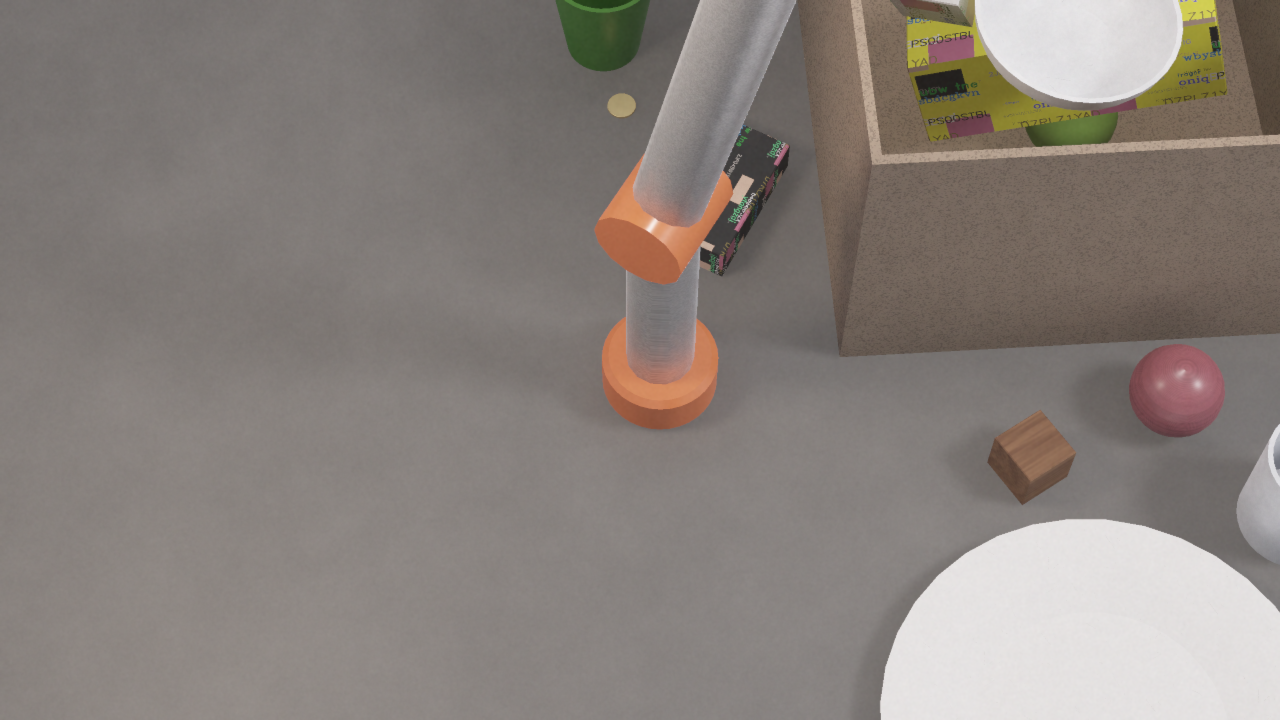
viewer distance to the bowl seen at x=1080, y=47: 4.6 ft.
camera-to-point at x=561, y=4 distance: 4.9 ft.
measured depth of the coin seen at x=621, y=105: 5.1 ft.
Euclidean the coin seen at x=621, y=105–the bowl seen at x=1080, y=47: 1.0 ft.
